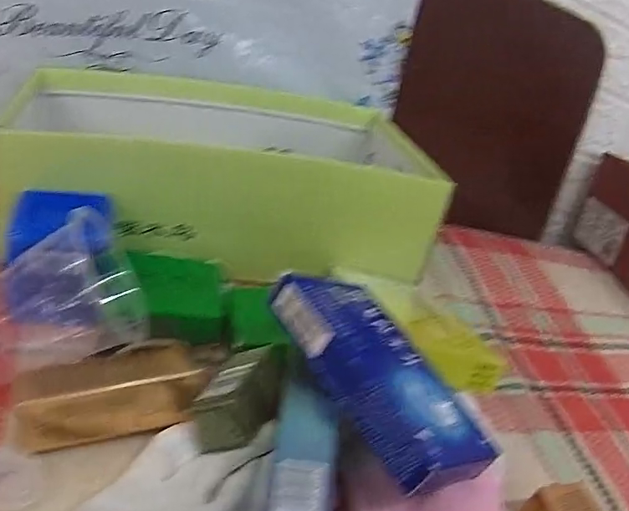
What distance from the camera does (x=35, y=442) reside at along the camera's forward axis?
233 millimetres

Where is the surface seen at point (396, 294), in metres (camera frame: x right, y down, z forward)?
(0.051, 0.023, 0.380)

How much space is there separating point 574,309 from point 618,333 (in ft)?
0.148

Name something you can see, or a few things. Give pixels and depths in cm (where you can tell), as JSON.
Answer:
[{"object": "open lime-green box", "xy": [217, 197], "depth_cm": 36.1}, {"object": "clear plastic cup", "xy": [53, 310]}, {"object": "blue box", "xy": [380, 377], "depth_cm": 24.0}, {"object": "gold bar box", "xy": [108, 394], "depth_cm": 24.8}]

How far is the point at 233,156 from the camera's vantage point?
13.73 inches

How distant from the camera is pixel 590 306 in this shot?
517 millimetres

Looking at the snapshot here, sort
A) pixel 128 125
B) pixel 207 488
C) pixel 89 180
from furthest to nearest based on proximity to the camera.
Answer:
1. pixel 128 125
2. pixel 89 180
3. pixel 207 488

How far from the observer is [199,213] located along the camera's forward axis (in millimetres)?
364

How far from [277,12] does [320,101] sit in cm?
8.3

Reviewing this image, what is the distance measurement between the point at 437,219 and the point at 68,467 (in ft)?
0.894

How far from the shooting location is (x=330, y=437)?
0.222 meters

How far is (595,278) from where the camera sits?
1.877 ft

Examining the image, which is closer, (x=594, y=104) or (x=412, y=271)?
(x=412, y=271)

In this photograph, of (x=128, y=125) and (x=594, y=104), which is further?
(x=594, y=104)

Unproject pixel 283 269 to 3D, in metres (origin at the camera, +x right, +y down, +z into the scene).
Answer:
(-0.019, 0.009, 0.399)

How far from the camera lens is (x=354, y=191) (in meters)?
0.378

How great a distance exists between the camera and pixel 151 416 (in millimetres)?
254

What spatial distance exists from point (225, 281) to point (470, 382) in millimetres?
167
